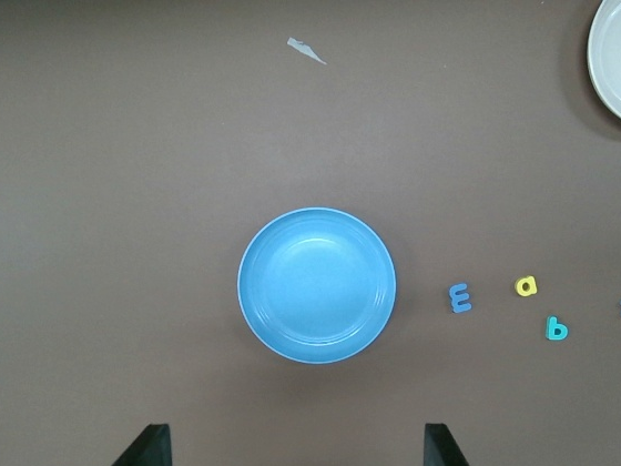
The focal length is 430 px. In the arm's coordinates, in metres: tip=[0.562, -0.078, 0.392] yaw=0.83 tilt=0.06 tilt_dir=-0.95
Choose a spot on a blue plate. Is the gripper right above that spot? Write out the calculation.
Blue plate: pixel (316, 271)
Spot straight below the gripper: (321, 275)
Error right in the image ~ -0.007 m
Error up in the image ~ 0.006 m
Image right, in the arm's axes = (cos(yaw), sin(yaw)) = (cos(0.83), sin(0.83)) = (0.675, 0.738)
Image up, in the arm's axes = (-sin(yaw), cos(yaw)) = (-0.738, 0.675)
Move = error right * image right + error up * image up = -0.007 * (0.675, 0.738) + 0.006 * (-0.738, 0.675) = (-0.009, -0.001) m
Goal = tip + move = (0.562, -0.078) + (-0.009, -0.001) = (0.553, -0.079) m
Distance to move = sqrt((-0.009)**2 + (-0.001)**2) = 0.009 m
Lined up (within 0.02 m)? 0.009 < 0.02, so yes
